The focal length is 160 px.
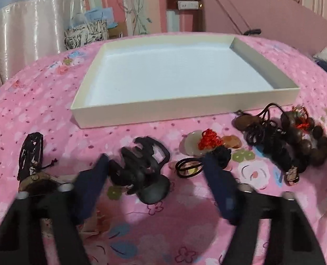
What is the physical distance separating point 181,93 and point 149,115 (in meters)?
0.071

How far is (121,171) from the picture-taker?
0.345ft

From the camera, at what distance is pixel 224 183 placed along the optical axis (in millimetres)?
82

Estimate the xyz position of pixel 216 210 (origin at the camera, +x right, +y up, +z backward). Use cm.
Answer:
(4.4, -6.6, -12.1)

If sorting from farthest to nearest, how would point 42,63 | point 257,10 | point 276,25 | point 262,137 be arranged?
point 276,25
point 257,10
point 42,63
point 262,137

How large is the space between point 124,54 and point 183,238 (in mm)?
356

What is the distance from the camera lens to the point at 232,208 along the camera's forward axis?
0.068 meters

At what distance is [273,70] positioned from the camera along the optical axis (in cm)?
23.5

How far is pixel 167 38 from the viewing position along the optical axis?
329 millimetres

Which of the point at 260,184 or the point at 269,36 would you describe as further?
the point at 269,36

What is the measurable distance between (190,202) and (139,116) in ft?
0.353

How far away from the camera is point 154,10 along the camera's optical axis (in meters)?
0.875

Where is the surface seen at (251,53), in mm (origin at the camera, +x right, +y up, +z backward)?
(197, 167, -289)

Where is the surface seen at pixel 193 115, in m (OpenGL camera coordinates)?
(0.035, 0.020, -0.192)

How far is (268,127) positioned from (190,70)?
174 mm

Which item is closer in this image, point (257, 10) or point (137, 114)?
point (137, 114)

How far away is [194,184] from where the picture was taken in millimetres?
138

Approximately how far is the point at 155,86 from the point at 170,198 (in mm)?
169

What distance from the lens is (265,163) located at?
0.478 ft

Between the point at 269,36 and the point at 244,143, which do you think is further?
the point at 269,36

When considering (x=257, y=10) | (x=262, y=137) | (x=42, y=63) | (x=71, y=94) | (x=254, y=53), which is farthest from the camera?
(x=257, y=10)

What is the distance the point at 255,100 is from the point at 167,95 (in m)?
0.122

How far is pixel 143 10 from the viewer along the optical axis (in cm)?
86.3
